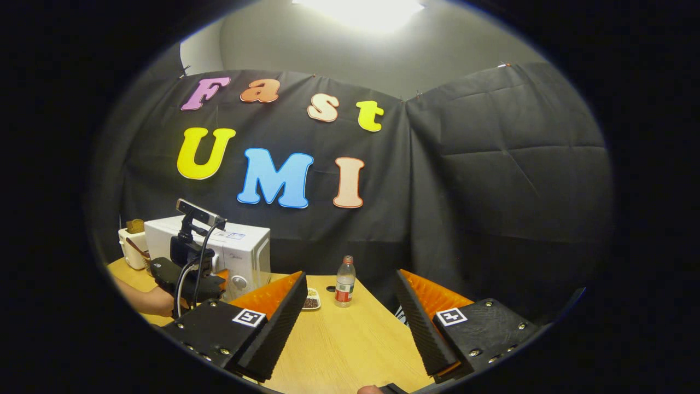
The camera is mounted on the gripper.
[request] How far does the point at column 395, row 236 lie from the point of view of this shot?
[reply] 93.3 centimetres from the camera.
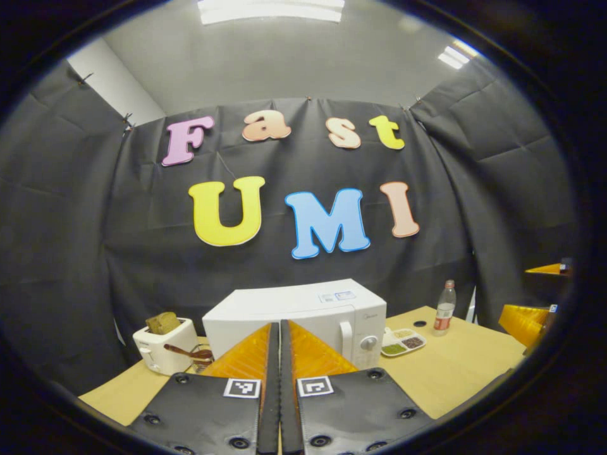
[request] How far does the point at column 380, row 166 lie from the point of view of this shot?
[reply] 103.4 centimetres from the camera.
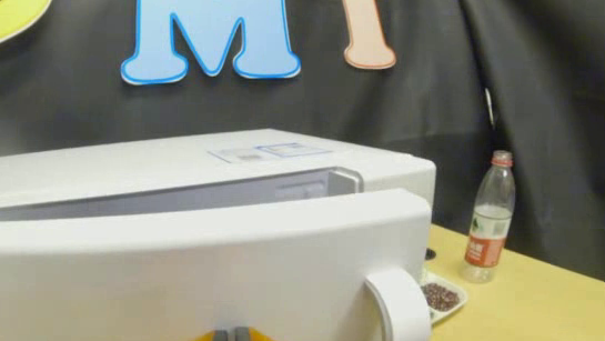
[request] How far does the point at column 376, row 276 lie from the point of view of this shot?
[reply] 15.5 centimetres from the camera.
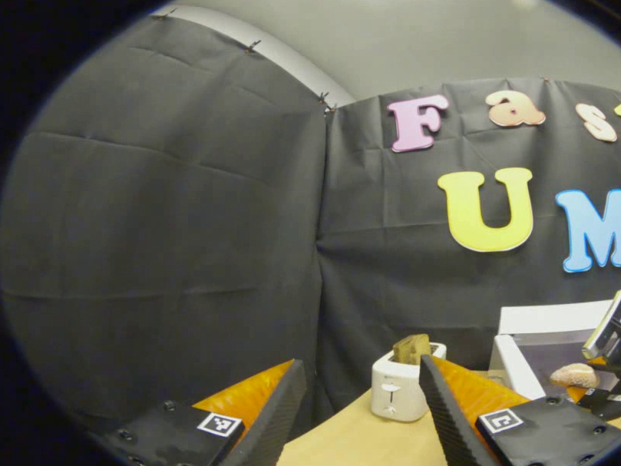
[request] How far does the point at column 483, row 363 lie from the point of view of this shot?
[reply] 53.5 centimetres from the camera.
